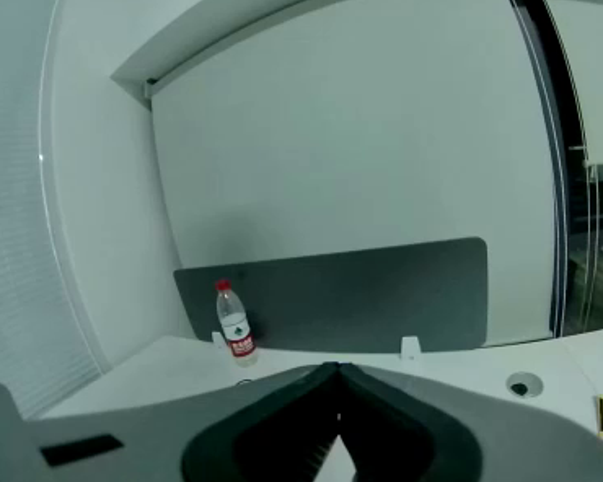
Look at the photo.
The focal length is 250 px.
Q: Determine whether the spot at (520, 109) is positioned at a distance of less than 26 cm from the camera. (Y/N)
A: N
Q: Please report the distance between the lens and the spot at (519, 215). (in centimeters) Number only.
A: 46.1
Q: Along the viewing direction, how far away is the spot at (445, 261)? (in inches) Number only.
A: 15.4
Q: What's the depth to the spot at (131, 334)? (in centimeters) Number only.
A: 75.8
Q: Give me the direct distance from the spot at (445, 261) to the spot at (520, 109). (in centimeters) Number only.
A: 44.5
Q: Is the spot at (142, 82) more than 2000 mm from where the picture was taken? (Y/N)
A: N
